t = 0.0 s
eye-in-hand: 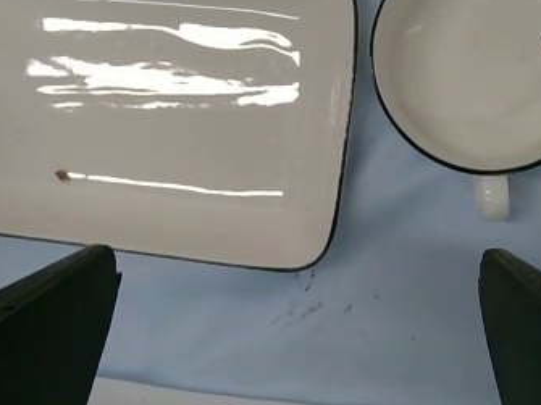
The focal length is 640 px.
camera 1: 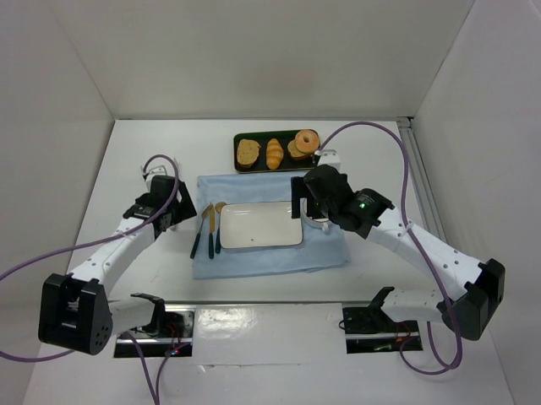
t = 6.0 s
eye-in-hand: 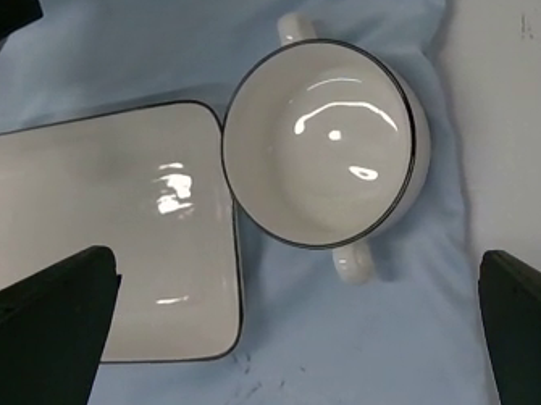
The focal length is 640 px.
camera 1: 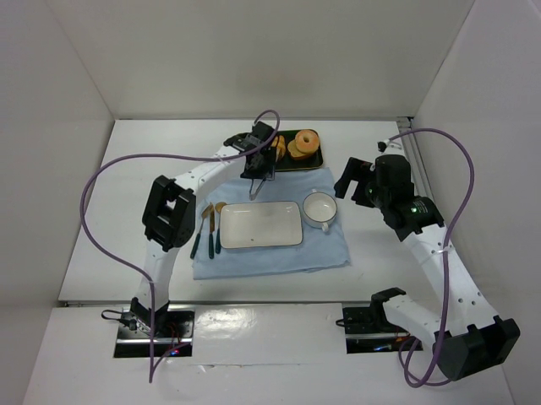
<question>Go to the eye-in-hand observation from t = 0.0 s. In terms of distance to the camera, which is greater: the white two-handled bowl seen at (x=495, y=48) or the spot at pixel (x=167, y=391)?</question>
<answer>The spot at pixel (x=167, y=391)</answer>
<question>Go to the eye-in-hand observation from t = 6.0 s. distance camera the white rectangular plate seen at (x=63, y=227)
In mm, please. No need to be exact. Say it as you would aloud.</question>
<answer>Four hundred thirty-two millimetres</answer>
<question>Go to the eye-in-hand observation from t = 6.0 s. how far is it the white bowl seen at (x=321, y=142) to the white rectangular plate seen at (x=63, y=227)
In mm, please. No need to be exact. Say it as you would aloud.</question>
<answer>One hundred eighty-seven millimetres</answer>
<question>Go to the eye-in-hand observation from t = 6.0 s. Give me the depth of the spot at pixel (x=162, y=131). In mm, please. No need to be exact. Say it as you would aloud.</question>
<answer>Three hundred eighty-nine millimetres</answer>
